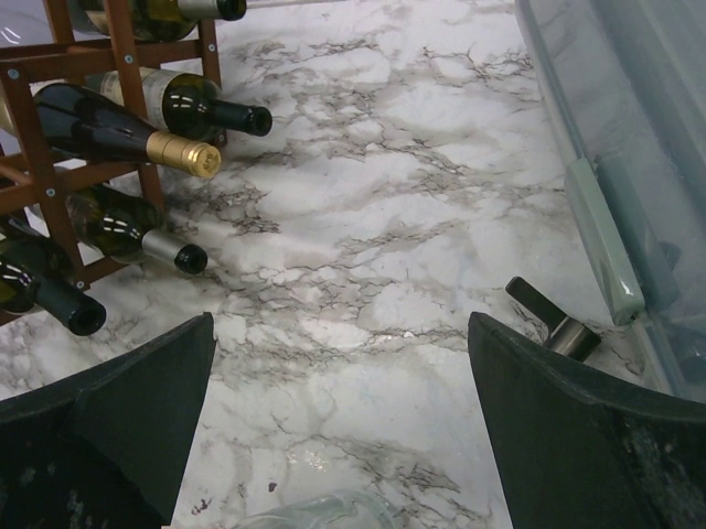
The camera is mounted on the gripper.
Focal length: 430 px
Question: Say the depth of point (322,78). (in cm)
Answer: 53.6 cm

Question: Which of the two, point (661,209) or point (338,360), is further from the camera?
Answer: point (338,360)

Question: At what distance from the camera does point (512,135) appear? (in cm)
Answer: 41.1 cm

